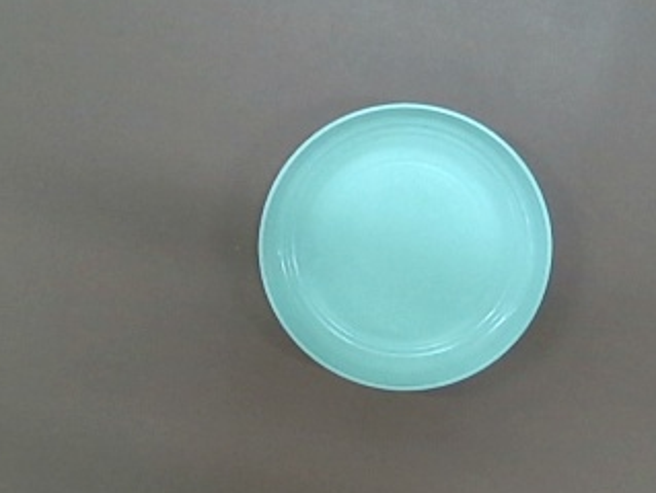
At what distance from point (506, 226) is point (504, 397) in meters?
0.128

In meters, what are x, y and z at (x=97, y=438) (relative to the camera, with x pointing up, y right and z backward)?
(-0.146, -0.174, -0.607)

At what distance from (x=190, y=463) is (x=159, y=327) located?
4.26 inches

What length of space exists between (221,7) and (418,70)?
0.138 m

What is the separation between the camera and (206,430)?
59.8cm

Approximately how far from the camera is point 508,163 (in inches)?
20.62

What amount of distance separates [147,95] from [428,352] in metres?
0.264

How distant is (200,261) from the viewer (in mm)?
574

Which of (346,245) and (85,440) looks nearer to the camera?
(346,245)

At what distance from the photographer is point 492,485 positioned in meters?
0.588

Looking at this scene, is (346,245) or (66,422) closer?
(346,245)

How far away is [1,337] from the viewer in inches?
23.56

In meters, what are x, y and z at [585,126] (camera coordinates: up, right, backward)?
(0.081, 0.174, -0.533)

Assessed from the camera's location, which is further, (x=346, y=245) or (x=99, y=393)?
(x=99, y=393)

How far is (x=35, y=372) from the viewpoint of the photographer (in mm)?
601

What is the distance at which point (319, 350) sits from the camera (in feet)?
1.824

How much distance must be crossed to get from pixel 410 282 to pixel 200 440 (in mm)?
200

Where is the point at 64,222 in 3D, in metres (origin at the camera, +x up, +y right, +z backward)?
(0.016, -0.187, -0.577)

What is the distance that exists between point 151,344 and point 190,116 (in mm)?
168

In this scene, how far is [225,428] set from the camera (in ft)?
1.957

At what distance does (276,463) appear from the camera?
1.965 feet
